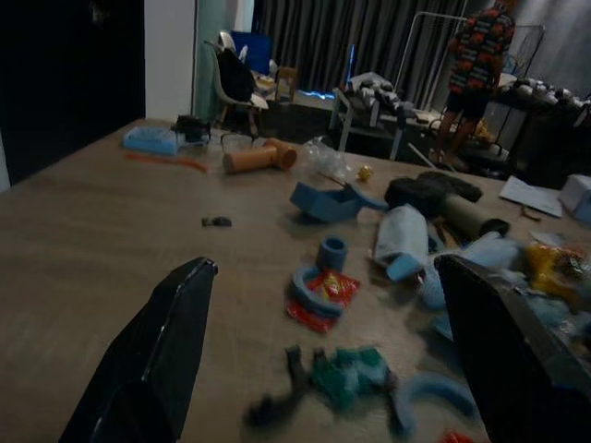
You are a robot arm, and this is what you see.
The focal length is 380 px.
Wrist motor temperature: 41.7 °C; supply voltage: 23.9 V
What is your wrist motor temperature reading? 41.7 °C
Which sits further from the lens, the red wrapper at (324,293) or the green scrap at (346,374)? the red wrapper
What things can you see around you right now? I can see a wooden surface with blue objects, an orange-tan cylinder, red packets, a green item, clear plastic and some dark objects, with a chair, curtains and a person behind.
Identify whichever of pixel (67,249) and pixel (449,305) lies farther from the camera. pixel (67,249)
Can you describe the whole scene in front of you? A dimly lit room has a wooden surface scattered with many small items, mostly towards the middle and right. Two black gripper fingers reach in from the lower part of the view. In the background there are dark curtains, a chair piled with things, and someone standing on the right.
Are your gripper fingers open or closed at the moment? Open, with a wide gap.
